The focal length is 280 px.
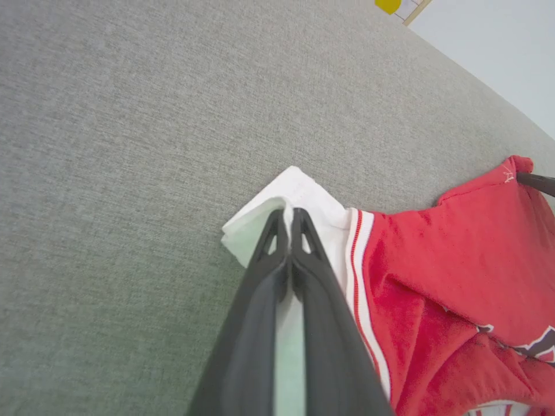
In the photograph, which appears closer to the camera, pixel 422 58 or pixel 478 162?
pixel 478 162

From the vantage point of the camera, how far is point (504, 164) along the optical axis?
0.294 metres

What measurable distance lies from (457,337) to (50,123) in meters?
0.246

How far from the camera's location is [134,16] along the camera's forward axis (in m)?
0.156

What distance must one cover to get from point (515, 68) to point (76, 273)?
1458mm

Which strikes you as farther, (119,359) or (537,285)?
(537,285)

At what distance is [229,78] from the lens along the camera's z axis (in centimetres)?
17.0

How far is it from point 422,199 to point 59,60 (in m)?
0.244

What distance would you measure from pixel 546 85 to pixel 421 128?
1.314 metres

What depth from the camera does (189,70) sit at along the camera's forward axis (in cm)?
16.0

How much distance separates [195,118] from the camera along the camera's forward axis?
6.05 inches

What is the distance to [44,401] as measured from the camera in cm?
10.4

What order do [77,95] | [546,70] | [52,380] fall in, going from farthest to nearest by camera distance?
[546,70], [77,95], [52,380]

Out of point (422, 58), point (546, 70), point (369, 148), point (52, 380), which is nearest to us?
point (52, 380)

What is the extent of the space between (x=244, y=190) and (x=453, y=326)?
0.153m

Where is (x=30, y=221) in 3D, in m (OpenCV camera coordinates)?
(-0.102, 0.005, 0.113)

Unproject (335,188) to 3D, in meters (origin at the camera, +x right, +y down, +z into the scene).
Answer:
(0.037, -0.013, 0.181)

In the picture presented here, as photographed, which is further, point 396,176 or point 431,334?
point 396,176

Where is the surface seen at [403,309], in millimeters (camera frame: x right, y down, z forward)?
(72, 58, 162)

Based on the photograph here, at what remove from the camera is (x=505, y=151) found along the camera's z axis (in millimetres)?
320

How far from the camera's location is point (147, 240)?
13.0 centimetres

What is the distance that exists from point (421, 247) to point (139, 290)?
0.165 m

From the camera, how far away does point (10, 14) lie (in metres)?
0.128
